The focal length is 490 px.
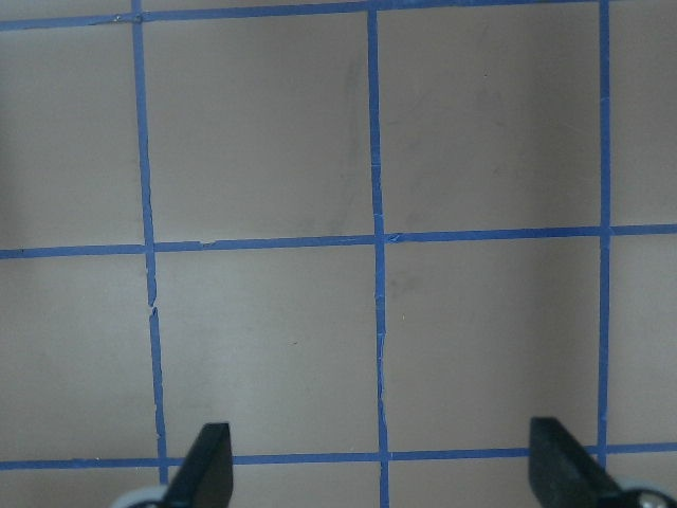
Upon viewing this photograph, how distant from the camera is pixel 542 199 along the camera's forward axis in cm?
51.5

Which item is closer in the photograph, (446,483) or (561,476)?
(561,476)

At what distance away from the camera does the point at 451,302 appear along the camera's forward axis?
52.6 cm

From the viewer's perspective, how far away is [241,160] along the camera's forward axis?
515 mm

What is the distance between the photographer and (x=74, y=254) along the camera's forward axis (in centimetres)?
52.5

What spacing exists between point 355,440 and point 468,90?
0.39 metres

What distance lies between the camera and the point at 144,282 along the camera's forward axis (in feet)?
1.73

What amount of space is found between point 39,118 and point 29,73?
0.05 meters

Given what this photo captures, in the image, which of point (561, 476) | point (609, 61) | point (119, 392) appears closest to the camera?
point (561, 476)

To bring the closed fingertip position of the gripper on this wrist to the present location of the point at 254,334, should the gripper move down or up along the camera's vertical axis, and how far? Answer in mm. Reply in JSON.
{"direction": "down", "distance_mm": 28}

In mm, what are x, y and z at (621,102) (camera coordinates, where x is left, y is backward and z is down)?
(-290, -505, -158)

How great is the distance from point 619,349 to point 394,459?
0.27 meters

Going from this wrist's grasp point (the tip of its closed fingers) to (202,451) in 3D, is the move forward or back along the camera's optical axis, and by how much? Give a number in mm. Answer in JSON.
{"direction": "back", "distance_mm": 33}

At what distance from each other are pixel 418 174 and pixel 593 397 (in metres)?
0.31

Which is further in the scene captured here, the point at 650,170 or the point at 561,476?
the point at 650,170

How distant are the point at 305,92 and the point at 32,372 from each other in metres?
0.42

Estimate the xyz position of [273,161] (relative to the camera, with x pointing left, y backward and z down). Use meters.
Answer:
(0.070, -0.515, -0.099)

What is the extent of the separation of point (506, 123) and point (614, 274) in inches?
7.78

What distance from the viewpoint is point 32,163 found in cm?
51.8

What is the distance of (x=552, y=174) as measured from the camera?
1.681ft

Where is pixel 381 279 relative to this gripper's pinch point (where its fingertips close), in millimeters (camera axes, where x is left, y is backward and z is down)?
(-32, -364, -32)

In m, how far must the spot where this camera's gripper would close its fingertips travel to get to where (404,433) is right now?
0.41

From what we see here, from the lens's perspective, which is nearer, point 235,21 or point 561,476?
point 561,476

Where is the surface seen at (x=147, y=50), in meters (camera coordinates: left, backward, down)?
(0.199, -0.507, -0.212)

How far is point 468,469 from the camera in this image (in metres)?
0.54

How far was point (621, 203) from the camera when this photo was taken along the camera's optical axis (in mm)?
514

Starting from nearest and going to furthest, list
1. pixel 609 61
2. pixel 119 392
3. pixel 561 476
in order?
pixel 561 476 → pixel 609 61 → pixel 119 392
